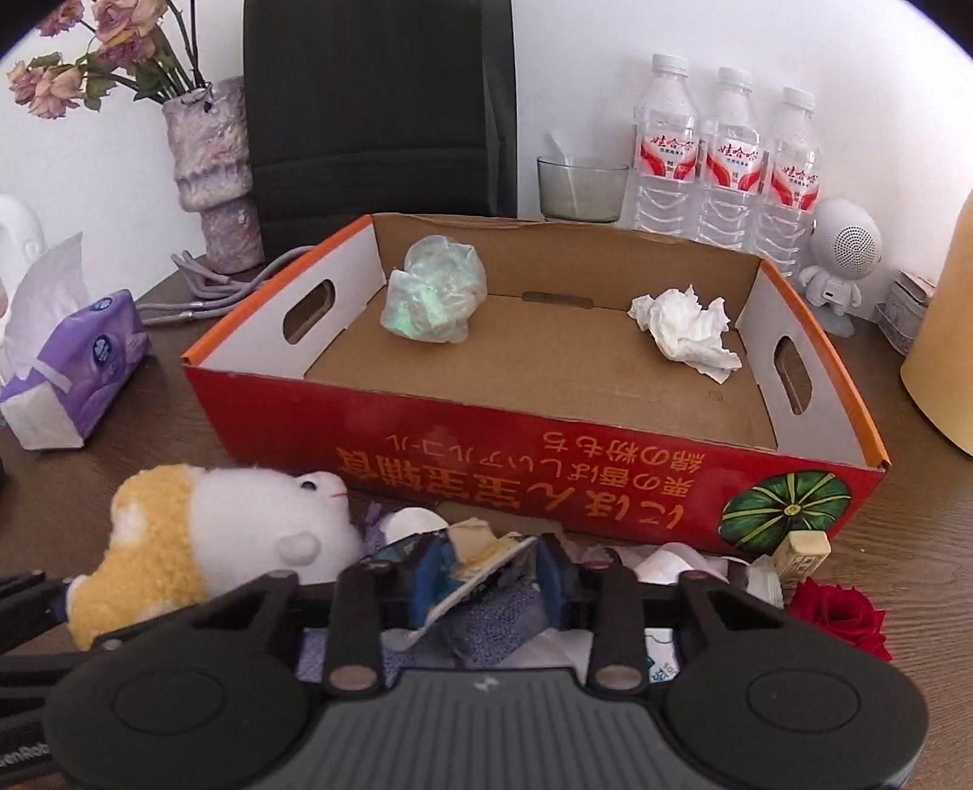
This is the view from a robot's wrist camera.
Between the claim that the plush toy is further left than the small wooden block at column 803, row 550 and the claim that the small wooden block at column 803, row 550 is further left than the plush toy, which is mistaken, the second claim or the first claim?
the second claim
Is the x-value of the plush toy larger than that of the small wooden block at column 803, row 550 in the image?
no
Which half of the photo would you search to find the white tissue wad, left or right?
right
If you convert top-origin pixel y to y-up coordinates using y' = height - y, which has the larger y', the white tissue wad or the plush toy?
the white tissue wad
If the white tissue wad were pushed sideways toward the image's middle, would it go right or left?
left
